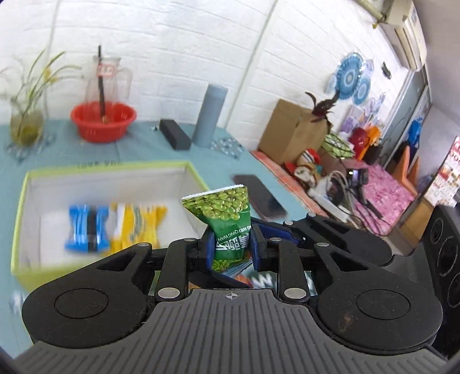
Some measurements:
**A robot reported the dark phone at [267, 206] as the more distant object compared with the green pea packet at [233, 223]. Was that report accurate?**
Yes

**Would the green pea packet at [233, 223] take up more of the picture if it were relocated to the dark phone's position?**
No

